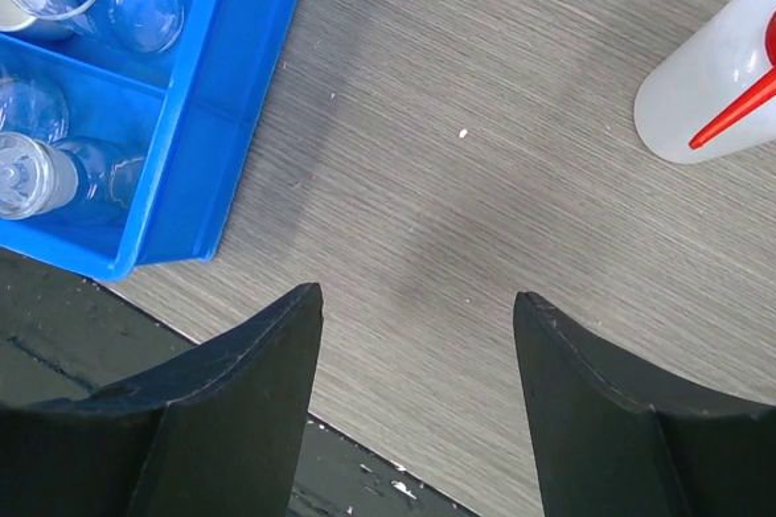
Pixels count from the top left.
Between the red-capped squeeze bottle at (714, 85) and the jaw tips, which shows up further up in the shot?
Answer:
the red-capped squeeze bottle at (714, 85)
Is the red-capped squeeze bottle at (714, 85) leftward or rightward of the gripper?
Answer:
right
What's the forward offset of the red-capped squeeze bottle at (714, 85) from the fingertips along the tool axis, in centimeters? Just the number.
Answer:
9.2
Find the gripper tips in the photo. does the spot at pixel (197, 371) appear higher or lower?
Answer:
lower
